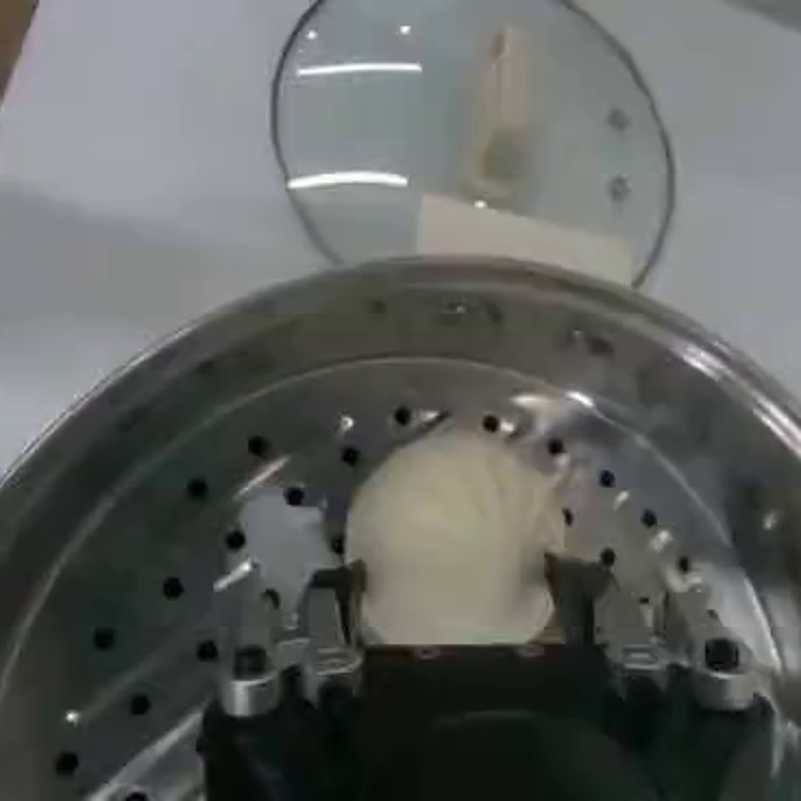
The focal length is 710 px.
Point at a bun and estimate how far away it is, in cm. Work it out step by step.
Position in the image: (449, 538)
Edges: (346, 535), (564, 530)
Span in pixels = sqrt((564 - 346)^2 + (535 - 530)^2) = 218 px
True span: about 6.6 cm
Distance from the camera = focal length * true span / span in pixels = 710 * 6.6 / 218 = 21.5 cm
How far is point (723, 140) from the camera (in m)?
0.55
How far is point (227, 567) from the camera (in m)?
0.24
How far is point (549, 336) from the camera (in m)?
0.23
